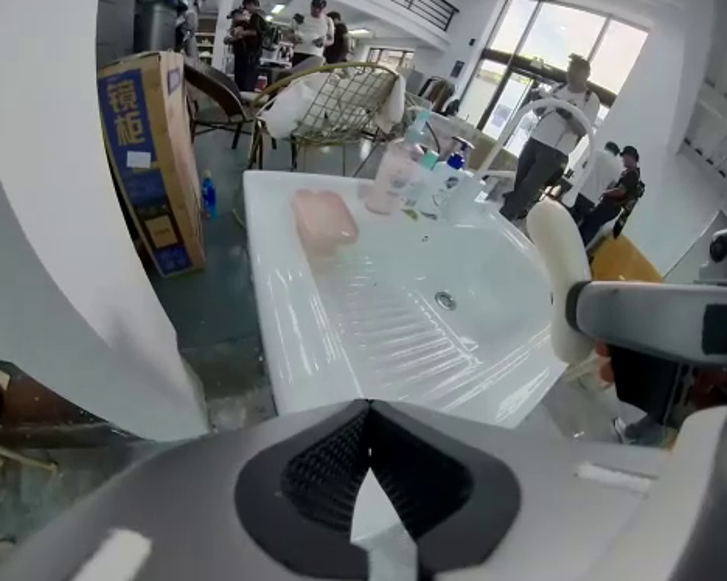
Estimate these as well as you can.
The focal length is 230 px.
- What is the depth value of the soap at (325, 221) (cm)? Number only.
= 33.1
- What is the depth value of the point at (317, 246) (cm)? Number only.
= 32.4
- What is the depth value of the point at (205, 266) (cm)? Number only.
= 80.6
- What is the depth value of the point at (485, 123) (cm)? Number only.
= 476.9
